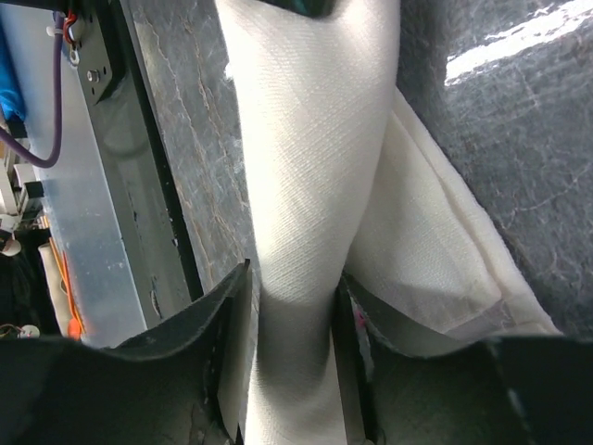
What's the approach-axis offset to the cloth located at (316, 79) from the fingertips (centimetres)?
1.3 cm.

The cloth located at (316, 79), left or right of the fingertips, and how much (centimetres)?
Right 0.8 cm.

